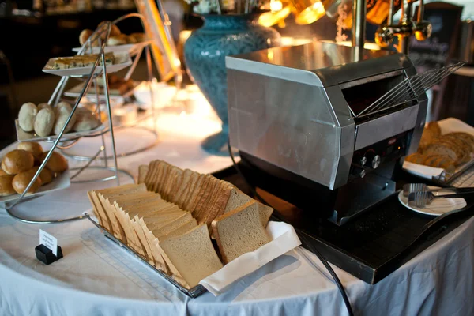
What distance is the stainless steel conveyor toaster from the camera at?
1.35 metres
Could you estimate how far the metal tray of bread located at (x=163, y=274) is from the camera?
1.29 metres
Estimate how far from the lens the blue ceramic vase is.
1.91 metres
Estimate how far from the lens the surface at (x=267, y=106) is.
1.49 metres
